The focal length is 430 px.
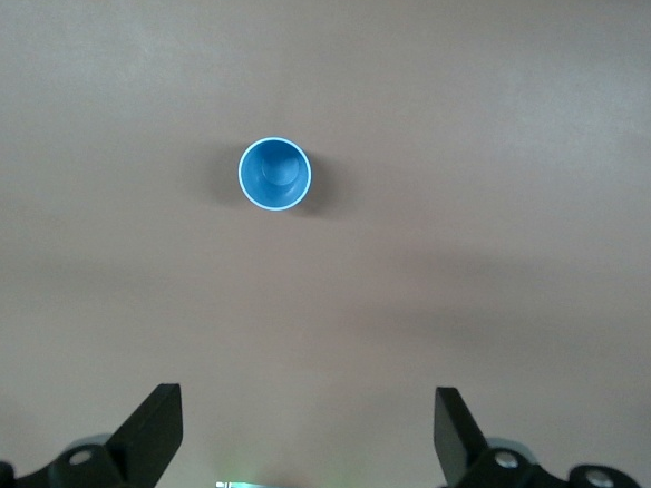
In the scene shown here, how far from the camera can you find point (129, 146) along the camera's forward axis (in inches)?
22.11

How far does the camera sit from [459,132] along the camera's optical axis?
56.1 centimetres

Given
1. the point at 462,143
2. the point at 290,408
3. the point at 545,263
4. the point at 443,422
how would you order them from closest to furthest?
1. the point at 443,422
2. the point at 462,143
3. the point at 545,263
4. the point at 290,408

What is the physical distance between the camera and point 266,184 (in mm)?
560

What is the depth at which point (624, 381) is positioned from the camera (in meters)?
0.654

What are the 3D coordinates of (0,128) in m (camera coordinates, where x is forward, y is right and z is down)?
(0.555, -0.411, -0.146)

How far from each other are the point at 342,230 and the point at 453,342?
0.238m

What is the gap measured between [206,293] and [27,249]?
24.6cm

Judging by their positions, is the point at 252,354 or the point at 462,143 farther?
the point at 252,354

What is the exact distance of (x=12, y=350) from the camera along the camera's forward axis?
2.062ft

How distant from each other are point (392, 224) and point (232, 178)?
0.224 metres

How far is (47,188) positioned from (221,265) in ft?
0.805

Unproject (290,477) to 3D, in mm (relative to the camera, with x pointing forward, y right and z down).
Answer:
(689, -56, 372)

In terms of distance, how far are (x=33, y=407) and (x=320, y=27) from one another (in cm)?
67.5

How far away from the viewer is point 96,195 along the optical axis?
577mm

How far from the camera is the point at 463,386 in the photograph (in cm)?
65.2

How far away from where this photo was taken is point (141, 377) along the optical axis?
64.2 centimetres

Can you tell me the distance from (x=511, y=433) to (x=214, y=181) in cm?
59.4

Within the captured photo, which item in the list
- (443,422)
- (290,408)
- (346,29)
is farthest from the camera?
(290,408)

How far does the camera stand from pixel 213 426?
2.180ft

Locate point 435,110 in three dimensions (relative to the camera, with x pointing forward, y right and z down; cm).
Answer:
(55.4, 14.3, -17.4)

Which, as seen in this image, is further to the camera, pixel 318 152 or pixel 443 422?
pixel 318 152

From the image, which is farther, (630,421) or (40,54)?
(630,421)
